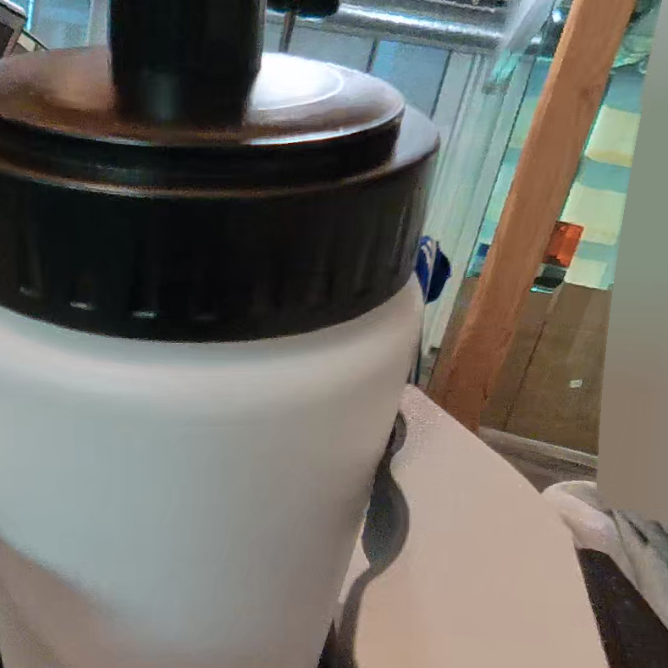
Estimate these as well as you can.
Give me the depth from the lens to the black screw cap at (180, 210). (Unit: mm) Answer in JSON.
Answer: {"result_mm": 71}
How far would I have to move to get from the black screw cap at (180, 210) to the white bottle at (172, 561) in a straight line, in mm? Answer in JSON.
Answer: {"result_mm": 47}
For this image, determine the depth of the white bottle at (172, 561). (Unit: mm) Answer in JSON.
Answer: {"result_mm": 87}
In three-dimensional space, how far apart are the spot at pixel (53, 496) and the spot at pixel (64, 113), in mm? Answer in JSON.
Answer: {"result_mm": 46}
